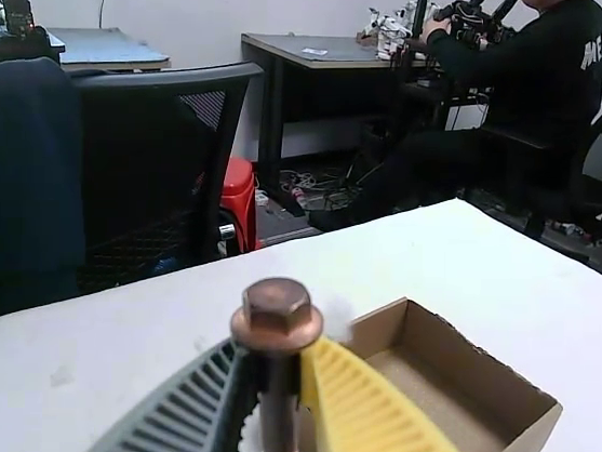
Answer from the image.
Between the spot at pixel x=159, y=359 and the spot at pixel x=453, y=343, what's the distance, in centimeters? 27.0
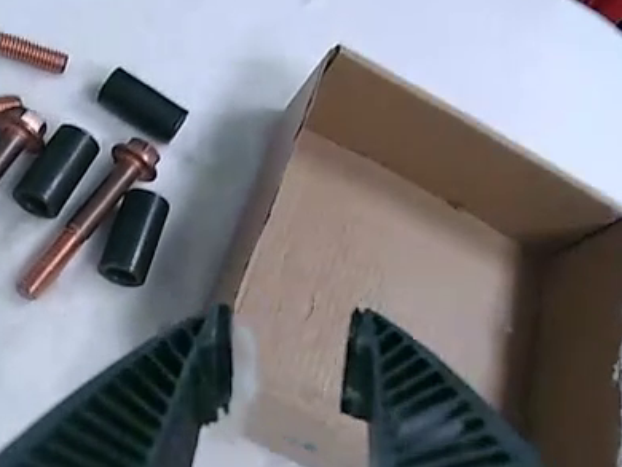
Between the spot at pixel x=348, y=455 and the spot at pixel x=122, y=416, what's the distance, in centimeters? 17.8
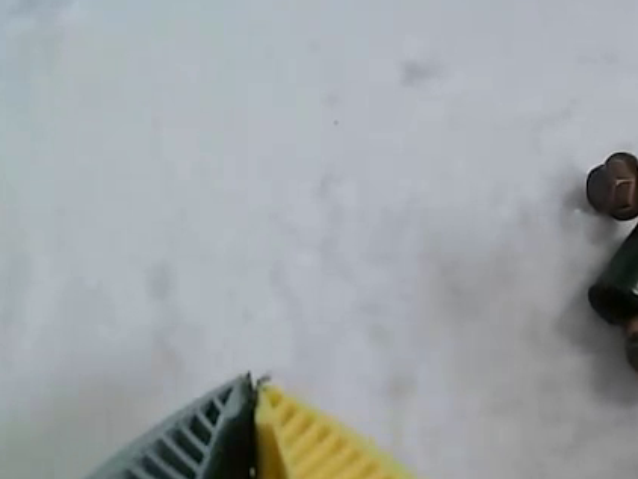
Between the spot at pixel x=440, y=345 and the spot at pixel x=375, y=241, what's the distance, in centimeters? 3.6
